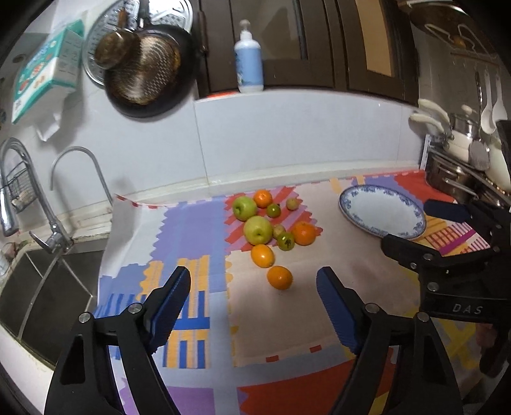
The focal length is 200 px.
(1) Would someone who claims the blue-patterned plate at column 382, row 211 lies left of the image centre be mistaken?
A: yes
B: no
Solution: A
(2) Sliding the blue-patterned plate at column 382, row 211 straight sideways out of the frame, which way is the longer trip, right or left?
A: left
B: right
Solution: A
